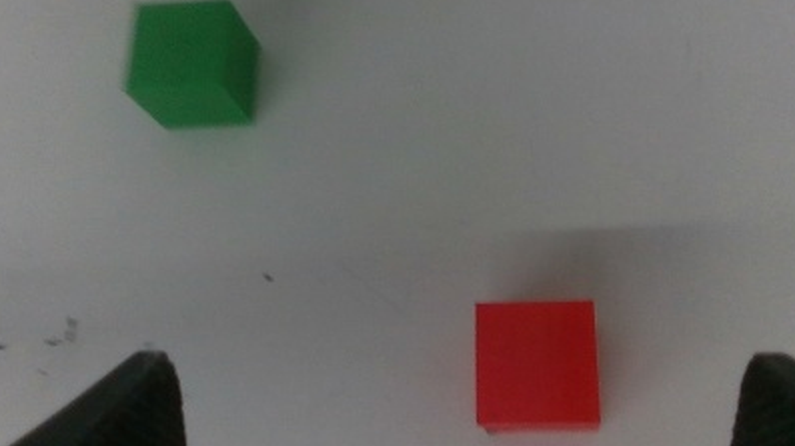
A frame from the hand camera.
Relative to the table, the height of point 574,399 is 53 millimeters.
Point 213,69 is 44 millimeters above the table.
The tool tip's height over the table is 306 millimeters.
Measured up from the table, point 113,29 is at 0 millimeters.
